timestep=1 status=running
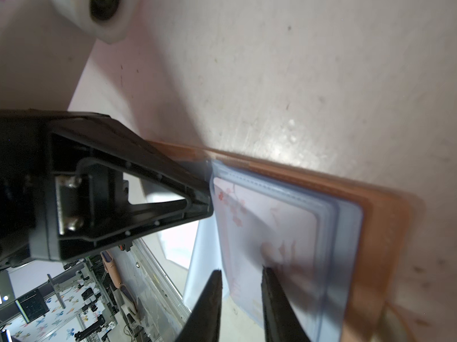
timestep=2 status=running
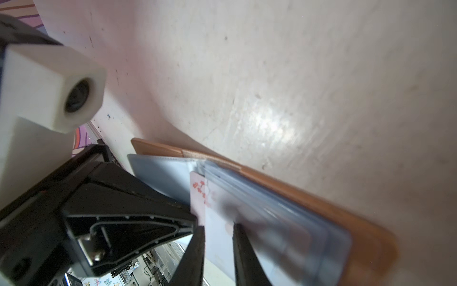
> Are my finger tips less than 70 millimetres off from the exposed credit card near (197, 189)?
yes
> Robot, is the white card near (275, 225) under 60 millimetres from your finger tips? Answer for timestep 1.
yes
